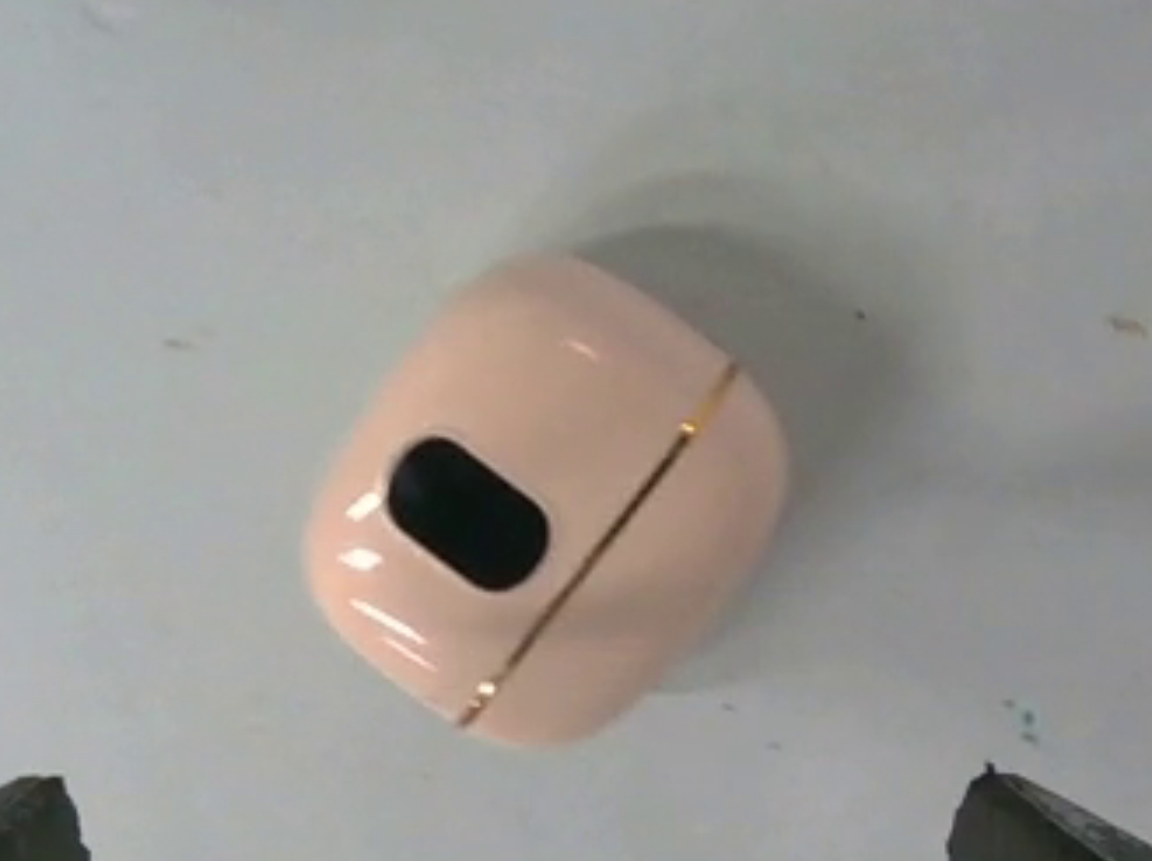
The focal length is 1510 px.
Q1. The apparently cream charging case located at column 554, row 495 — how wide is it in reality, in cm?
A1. 4.5

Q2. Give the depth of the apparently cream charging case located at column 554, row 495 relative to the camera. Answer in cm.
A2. 15.9

